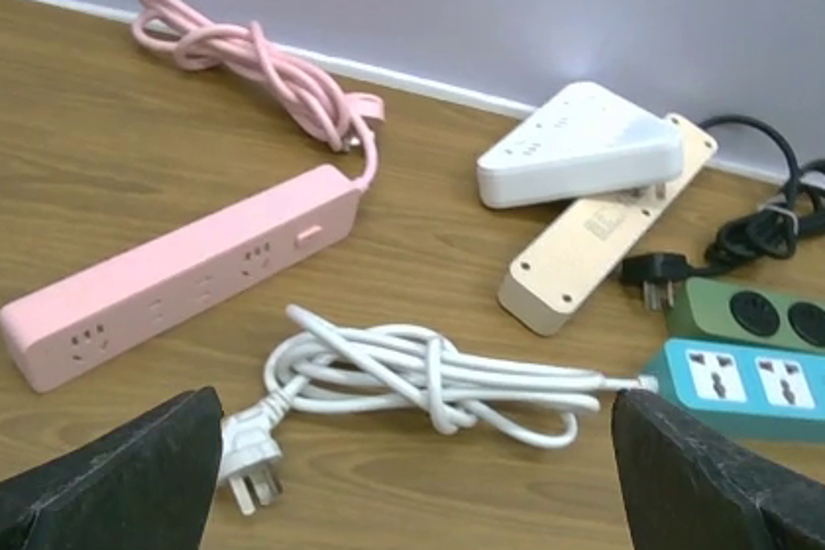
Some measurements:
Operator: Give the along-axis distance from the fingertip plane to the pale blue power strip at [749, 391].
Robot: The pale blue power strip at [749, 391] is 176 millimeters ahead.
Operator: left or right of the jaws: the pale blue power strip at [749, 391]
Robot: Going by the photo, right.
